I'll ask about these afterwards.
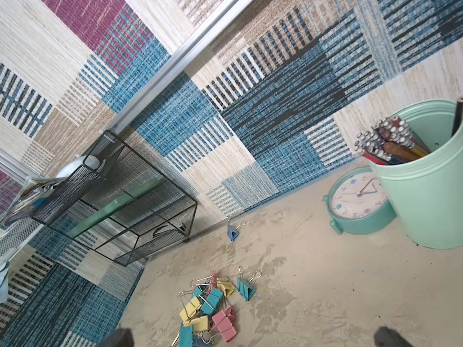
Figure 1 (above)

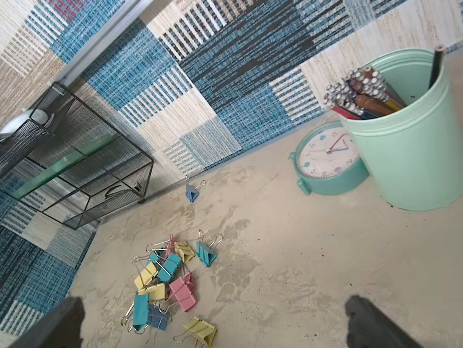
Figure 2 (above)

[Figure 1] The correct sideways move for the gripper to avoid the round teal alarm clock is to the left.
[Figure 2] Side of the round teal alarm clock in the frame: right.
